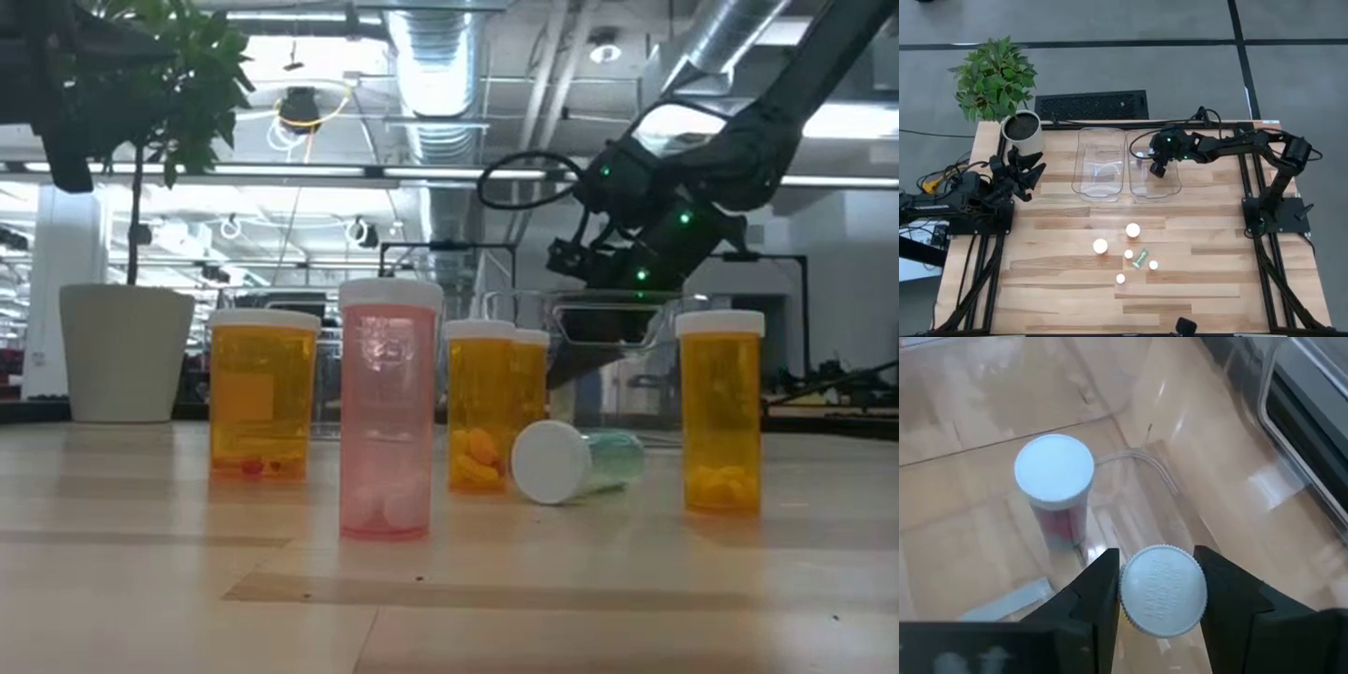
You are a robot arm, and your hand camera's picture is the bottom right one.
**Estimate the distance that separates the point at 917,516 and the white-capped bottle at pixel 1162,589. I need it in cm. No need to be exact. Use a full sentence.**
The Euclidean distance from the point at 917,516 to the white-capped bottle at pixel 1162,589 measures 14 cm.

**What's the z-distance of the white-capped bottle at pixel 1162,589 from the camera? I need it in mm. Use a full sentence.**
In this image, the depth of the white-capped bottle at pixel 1162,589 is roughly 85 mm.

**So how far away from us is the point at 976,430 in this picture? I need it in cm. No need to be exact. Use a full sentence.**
The z-distance from the camera to the point at 976,430 is 18 cm.

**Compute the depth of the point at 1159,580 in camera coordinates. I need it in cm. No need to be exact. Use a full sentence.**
Looking through the camera, the point at 1159,580 is about 9 cm away.

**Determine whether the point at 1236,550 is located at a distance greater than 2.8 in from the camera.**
yes

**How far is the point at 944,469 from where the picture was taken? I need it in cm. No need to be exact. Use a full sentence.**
The distance between the lens and the point at 944,469 is 17 cm.

